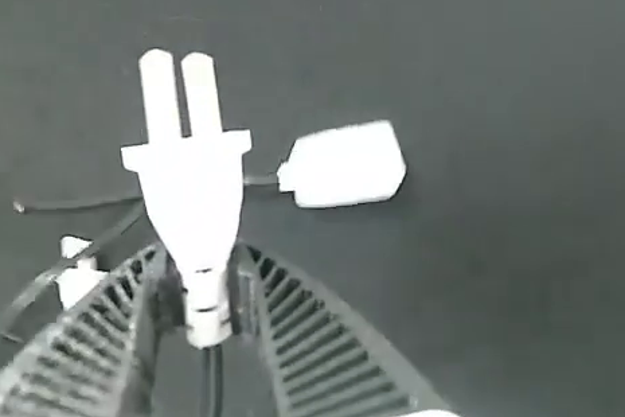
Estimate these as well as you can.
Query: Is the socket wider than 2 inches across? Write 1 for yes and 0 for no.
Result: 0
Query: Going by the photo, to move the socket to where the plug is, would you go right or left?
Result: Left
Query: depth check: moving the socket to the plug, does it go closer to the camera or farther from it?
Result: Closer
